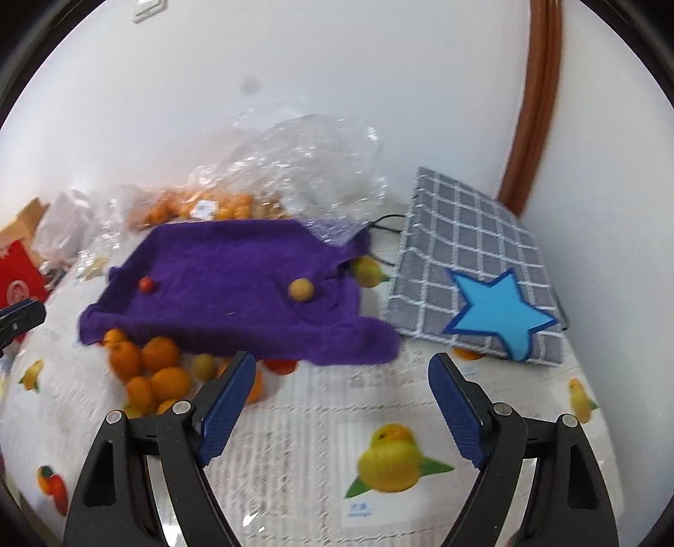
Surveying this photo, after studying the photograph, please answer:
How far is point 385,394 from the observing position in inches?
8.61

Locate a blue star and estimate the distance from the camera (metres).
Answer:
(480, 286), 0.304 metres

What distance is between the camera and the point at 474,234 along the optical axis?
35.7 centimetres

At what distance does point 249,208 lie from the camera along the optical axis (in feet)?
1.427

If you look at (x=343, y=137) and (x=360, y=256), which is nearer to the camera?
(x=343, y=137)

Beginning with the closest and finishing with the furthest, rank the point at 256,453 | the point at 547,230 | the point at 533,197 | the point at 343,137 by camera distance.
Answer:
the point at 256,453, the point at 343,137, the point at 547,230, the point at 533,197

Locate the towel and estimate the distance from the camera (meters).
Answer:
(227,286), 0.305 meters

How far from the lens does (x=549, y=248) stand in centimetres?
40.1

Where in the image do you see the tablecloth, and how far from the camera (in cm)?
(319, 420), 19.8 cm

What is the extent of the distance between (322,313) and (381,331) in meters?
0.073

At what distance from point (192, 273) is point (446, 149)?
1.723 feet

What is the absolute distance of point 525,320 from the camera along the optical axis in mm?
258

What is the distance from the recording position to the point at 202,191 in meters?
0.439

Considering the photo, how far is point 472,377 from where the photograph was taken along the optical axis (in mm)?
230

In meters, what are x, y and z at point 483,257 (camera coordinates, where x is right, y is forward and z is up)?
(0.206, 0.335, 0.041)

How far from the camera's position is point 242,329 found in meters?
0.221

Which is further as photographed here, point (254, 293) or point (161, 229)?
point (161, 229)

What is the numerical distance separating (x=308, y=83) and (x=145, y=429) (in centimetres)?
52.1

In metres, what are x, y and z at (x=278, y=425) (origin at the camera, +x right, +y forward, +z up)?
(-0.053, 0.192, -0.118)

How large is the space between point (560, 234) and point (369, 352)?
44.9 centimetres
